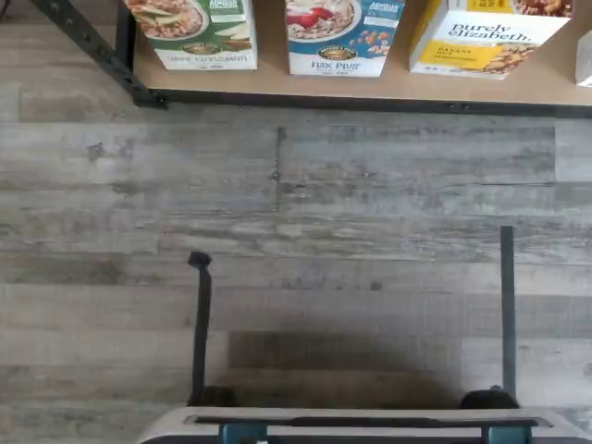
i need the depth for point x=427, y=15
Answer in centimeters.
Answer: Around 67.6 centimeters.
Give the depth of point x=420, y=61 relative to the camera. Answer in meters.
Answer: Around 0.740 meters.
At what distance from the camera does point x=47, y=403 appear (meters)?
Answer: Around 0.849 meters.
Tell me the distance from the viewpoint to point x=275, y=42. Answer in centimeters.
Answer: Around 78.5 centimeters.
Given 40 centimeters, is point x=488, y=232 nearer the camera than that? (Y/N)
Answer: N.
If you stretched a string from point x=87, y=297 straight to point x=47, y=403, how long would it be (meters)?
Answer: Around 0.170 meters.
